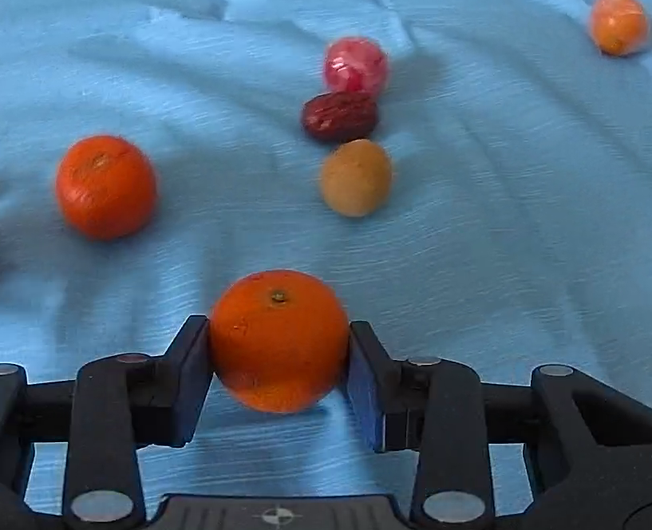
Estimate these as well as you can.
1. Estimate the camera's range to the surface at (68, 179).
I'd say 189mm.
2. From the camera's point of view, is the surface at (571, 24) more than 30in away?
No.
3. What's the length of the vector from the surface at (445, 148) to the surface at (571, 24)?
That's roughly 165mm.
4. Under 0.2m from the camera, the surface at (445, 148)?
No.
